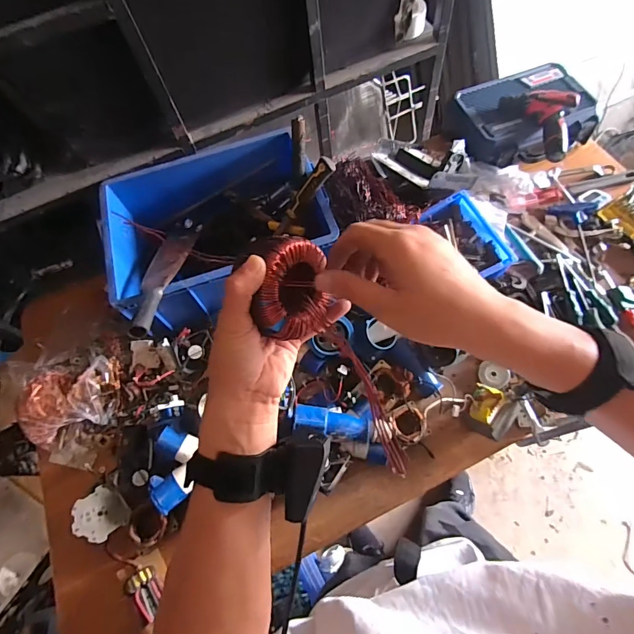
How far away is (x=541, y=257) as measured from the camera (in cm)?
96.7

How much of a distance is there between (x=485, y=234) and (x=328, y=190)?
1.254 feet

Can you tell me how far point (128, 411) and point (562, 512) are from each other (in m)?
1.435

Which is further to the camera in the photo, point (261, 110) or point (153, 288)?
point (261, 110)

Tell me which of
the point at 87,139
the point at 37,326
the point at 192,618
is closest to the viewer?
the point at 192,618

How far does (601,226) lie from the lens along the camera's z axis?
97.9cm

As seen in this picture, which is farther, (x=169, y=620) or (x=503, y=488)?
(x=503, y=488)

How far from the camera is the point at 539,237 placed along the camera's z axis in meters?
0.977

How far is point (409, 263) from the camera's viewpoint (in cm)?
26.1

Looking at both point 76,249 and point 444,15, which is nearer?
point 444,15

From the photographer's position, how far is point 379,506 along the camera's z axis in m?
0.793

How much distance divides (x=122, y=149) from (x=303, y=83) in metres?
0.480

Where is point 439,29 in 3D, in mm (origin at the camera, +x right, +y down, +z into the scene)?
(329, -770, 1039)

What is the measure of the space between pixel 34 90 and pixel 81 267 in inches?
26.30

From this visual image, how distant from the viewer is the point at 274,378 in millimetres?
325

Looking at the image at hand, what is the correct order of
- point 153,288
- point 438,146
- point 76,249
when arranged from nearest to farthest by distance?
1. point 153,288
2. point 438,146
3. point 76,249

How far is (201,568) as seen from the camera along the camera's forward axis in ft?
1.008

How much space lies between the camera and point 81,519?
72.6cm

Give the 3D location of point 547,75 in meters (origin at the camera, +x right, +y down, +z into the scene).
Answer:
(0.652, -0.682, 1.090)

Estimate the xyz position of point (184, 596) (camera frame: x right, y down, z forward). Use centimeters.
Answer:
(-9.6, 20.3, 30.2)

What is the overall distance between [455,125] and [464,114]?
0.047 meters

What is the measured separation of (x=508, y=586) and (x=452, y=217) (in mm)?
756

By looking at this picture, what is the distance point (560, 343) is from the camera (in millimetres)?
249
